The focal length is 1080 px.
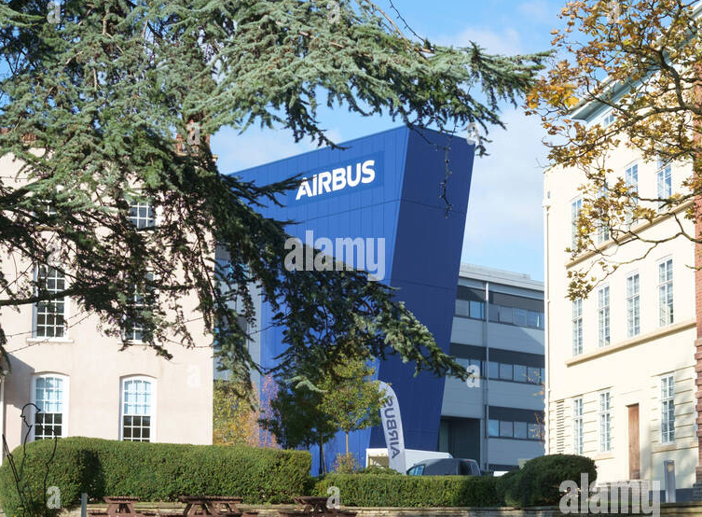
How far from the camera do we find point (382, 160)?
55.9 meters

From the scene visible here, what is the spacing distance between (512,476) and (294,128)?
18401 mm

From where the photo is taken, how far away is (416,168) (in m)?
54.9

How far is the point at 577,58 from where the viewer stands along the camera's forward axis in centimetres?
1630

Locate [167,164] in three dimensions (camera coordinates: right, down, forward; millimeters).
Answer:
(-1931, -983, 11361)

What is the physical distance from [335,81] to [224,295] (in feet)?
13.2

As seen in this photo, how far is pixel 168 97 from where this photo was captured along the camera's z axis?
11.4m

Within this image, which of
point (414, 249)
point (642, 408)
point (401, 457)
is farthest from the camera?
point (414, 249)

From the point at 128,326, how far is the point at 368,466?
79.1 feet

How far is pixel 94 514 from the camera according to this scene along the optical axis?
80.5 ft

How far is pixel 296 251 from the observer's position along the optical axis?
13.0 metres

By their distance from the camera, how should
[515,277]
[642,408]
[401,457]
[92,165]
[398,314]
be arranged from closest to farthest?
[92,165]
[398,314]
[642,408]
[401,457]
[515,277]

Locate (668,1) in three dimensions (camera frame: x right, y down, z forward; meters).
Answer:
(4.58, -3.70, 15.79)

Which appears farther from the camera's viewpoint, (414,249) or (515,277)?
(515,277)

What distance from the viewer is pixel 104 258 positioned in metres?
13.3

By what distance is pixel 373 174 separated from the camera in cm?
5617

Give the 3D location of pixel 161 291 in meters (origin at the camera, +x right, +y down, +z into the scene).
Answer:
(-2.48, 0.43, 14.07)

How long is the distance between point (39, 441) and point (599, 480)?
1756 cm

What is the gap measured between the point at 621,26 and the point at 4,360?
66.4ft

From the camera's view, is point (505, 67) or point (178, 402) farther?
point (178, 402)

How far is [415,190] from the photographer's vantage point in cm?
5507

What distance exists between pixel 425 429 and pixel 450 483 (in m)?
25.9

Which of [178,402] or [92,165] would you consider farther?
[178,402]
